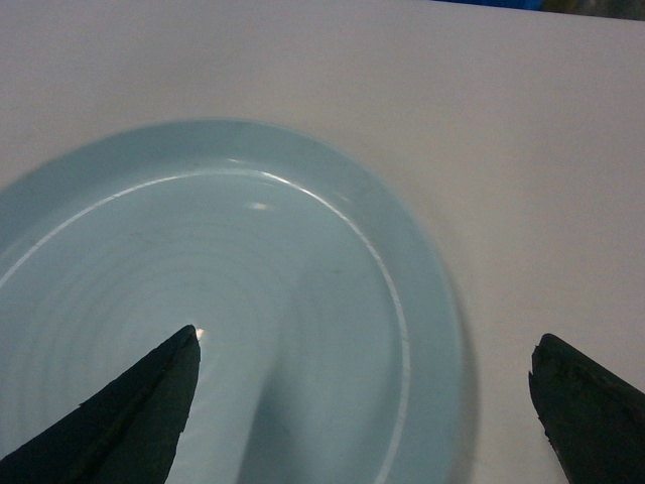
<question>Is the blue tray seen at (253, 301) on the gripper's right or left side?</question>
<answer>My answer: left.</answer>
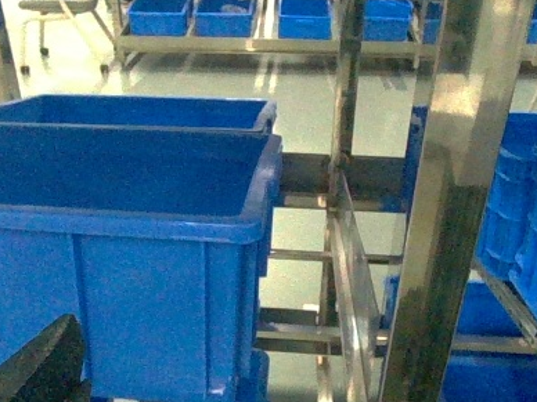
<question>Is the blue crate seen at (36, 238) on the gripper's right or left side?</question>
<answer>My answer: left.</answer>
